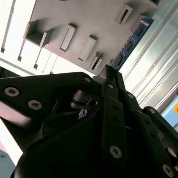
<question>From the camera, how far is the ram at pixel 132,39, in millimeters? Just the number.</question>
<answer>156</answer>
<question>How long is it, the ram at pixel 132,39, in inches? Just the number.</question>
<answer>2.3</answer>
